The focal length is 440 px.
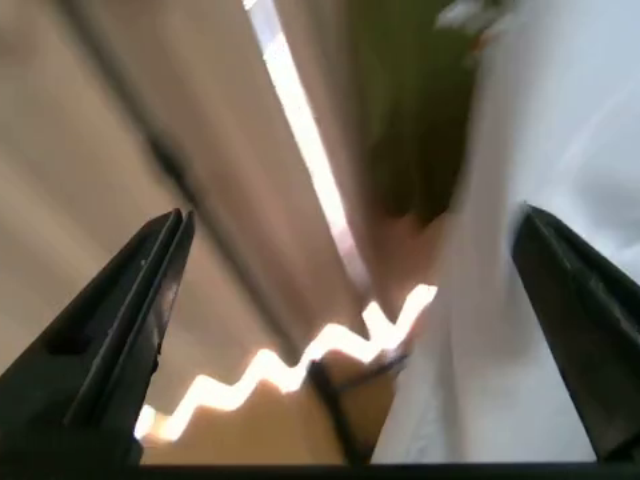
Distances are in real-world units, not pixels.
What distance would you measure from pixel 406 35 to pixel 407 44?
0.013 m

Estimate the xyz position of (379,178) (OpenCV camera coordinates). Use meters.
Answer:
(0.111, -0.117, 0.811)

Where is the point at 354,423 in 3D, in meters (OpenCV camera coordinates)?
(0.085, 0.455, 1.068)

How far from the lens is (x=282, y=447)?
3.541 ft

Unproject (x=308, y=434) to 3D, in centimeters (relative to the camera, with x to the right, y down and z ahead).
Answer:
(-2.8, 49.0, 108.4)

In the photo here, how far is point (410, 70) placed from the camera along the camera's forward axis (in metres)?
0.633

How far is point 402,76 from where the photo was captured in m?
0.644

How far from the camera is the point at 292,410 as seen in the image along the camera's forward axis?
44.46 inches

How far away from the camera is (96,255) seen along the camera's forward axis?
2.419 ft

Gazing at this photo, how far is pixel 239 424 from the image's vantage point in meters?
1.140

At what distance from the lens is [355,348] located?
1165 mm

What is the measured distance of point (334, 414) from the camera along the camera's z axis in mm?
1091

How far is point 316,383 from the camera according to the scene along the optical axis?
115.1 cm

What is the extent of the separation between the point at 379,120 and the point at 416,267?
1.475ft

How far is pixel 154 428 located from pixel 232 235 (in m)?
0.713

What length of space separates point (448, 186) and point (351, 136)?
0.681ft
